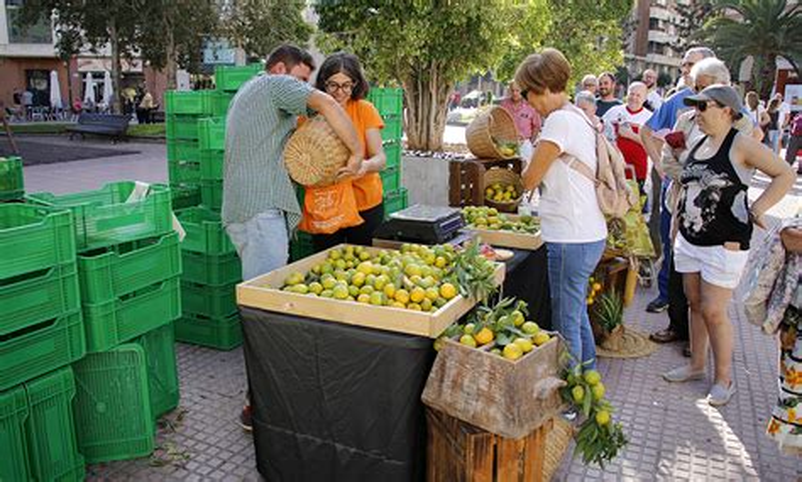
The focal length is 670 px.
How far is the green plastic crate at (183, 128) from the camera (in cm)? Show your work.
Endpoints: (165, 129), (201, 129)
Actual size ≈ 27.9 cm
Size in pixels = 201 - 165 = 36 px
Depth = focal length * actual size / size in pixels = 670 * 27.9 / 36 = 519.2 cm
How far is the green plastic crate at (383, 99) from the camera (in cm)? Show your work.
Endpoints: (368, 98), (403, 98)
Actual size ≈ 32.1 cm
Size in pixels = 403 - 368 = 35 px
Depth = focal length * actual size / size in pixels = 670 * 32.1 / 35 = 614.5 cm
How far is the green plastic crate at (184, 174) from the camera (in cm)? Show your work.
Endpoints: (167, 172), (201, 172)
Actual size ≈ 27.2 cm
Size in pixels = 201 - 167 = 34 px
Depth = focal length * actual size / size in pixels = 670 * 27.2 / 34 = 536.0 cm
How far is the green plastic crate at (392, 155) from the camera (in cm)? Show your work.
Endpoints: (391, 140), (395, 167)
Actual size ≈ 25.0 cm
Size in pixels = sqrt((395 - 391)^2 + (167 - 140)^2) = 27 px
Depth = focal length * actual size / size in pixels = 670 * 25.0 / 27 = 620.4 cm
